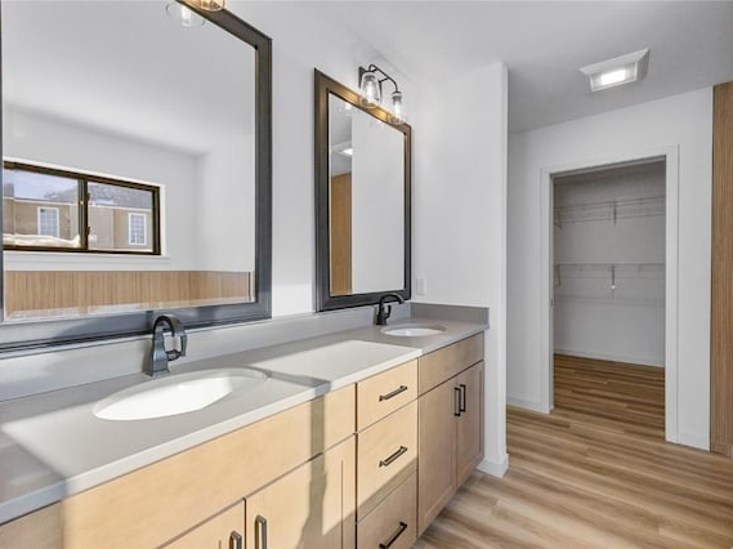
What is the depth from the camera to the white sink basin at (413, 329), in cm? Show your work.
Edges: (380, 330), (445, 330)
True span across the line of sight ≈ 37.2 cm
Span in the image = 445 - 380 = 65 px
Focal length ≈ 370 px
Depth = focal length · true span / span in the image = 370 · 37.2 / 65 = 211.8 cm
